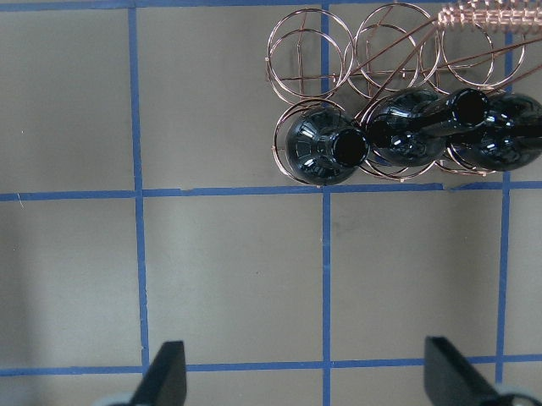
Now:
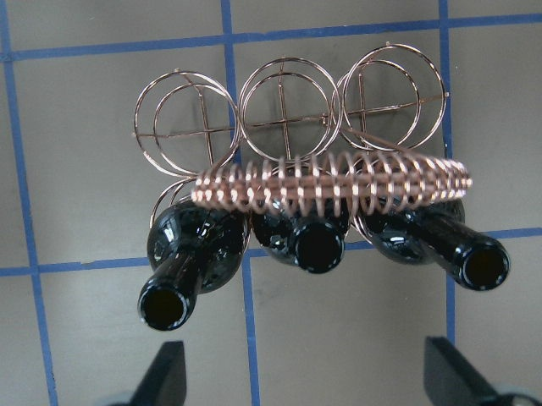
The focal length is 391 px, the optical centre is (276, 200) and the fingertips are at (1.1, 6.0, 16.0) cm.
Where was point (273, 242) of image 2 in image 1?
[392, 142]
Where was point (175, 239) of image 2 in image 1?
[316, 134]
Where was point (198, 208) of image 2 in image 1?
[328, 111]
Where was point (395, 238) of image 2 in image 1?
[490, 145]
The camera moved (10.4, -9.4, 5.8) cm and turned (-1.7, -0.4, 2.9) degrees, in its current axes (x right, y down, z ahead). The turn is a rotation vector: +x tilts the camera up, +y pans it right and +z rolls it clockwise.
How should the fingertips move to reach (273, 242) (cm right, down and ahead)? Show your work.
Same point in image 1: (392, 142)
Lens distortion: small
With the camera's turn undone = (392, 142) rotated by (1.7, 0.4, -2.9) degrees = (392, 124)
Parallax in x = 392 - 273 = 119 px
Pixels from centre = 392 - 276 = 116 px
Depth = (focal length · move right - pixels from centre · move ahead) / parallax = (391 · 10.4 - 116 · 5.8) / 119 = (4066.4 - 672.8) / 119 = 3393.6 / 119 = 28.5 cm
Right of the camera = (x - centre x) · depth / focal length = (273 - 276) · 28.5 / 391 = -0.2 cm
Down from the camera = (y - centre y) · depth / focal length = (242 - 200) · 28.5 / 391 = 3.1 cm
From the fingertips = (right, down, depth) - fingertips = (-0.2, 3.1, 28.5) - (1.1, 6.0, 16.0) = (-1.3, -2.9, 12.5) cm
Between the fingers? no
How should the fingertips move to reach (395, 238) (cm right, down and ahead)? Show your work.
Same point in image 1: (490, 145)
Lens distortion: small
With the camera's turn undone = (490, 145) rotated by (1.7, 0.4, -2.9) degrees = (491, 122)
Parallax in y = 122 - 238 = -116 px
Pixels from centre = 122 - 200 = -78 px
Depth = (focal length · move down - pixels from centre · move ahead) / parallax = (391 · (-9.4) - (-78) · 5.8) / (-116) = (-3675.4 - (-452.4)) / (-116) = -3223 / (-116) = 27.8 cm
Right of the camera = (x - centre x) · depth / focal length = (395 - 276) · 27.8 / 391 = 8.5 cm
Down from the camera = (y - centre y) · depth / focal length = (238 - 200) · 27.8 / 391 = 2.7 cm
From the fingertips = (right, down, depth) - fingertips = (8.5, 2.7, 27.8) - (1.1, 6.0, 16.0) = (7.4, -3.3, 11.8) cm
Between the fingers? no
